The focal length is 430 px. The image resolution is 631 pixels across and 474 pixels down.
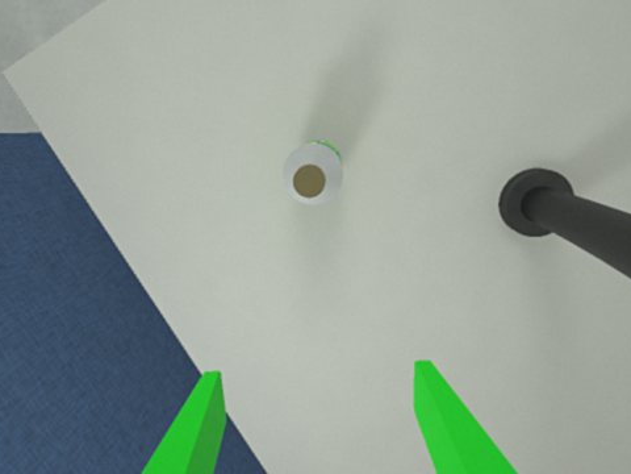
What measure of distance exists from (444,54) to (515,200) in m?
0.207

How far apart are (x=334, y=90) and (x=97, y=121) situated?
0.325 meters

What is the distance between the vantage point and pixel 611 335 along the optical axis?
62.5 cm

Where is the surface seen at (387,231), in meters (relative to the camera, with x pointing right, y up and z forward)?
(0.100, 0.008, 0.603)

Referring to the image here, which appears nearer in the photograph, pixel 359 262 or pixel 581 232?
pixel 581 232

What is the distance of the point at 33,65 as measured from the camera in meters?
0.571

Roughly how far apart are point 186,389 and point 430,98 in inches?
30.63

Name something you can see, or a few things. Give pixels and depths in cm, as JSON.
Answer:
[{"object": "bottle", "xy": [310, 174], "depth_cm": 39.4}]

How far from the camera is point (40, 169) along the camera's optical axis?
2.785 ft

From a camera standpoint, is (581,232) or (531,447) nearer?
(581,232)

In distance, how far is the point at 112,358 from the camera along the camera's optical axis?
2.582 feet

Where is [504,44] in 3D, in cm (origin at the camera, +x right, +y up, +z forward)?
(23.3, 23.9, 53.8)

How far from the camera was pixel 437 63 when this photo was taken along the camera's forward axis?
0.547 m

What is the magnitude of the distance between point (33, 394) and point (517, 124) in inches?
30.05

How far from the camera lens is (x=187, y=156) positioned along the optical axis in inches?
23.27

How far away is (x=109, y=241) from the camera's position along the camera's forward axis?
3.104ft

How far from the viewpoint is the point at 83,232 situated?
879 mm
